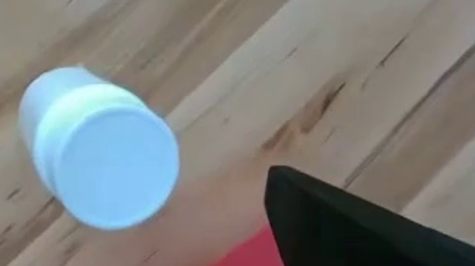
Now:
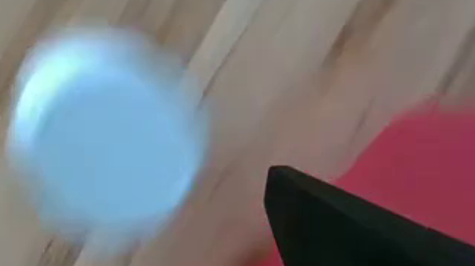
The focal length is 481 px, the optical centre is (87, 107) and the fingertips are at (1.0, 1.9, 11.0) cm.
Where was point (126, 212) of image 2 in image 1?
[102, 216]
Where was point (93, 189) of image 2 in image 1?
[96, 191]
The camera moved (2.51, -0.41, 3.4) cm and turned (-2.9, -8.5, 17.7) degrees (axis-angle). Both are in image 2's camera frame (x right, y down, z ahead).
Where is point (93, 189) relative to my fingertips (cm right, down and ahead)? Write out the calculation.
Same point in image 1: (96, 191)
Lens distortion: small
Corrected for the turn = (96, 191) rotated by (2.9, 8.5, -17.7) degrees = (188, 150)
Parallax in x = 188 - 93 = 95 px
Pixels from centre = 188 - 87 = 101 px
Depth = (focal length * move right - pixels from centre * move ahead) / parallax = (481 * 2.51 - 101 * 3.4) / 95 = (1207.31 - 343.4) / 95 = 863.91 / 95 = 9.1 cm
Right of the camera = (x - centre x) * depth / focal length = (93 - 87) * 9.1 / 481 = 0.1 cm
Down from the camera = (y - centre y) * depth / focal length = (189 - 107) * 9.1 / 481 = 1.6 cm
Offset = (right, down, depth) - fingertips = (0.1, 1.6, 9.1) - (1.0, 1.9, 11.0) = (-0.9, -0.3, -1.9) cm
Between the fingers? yes
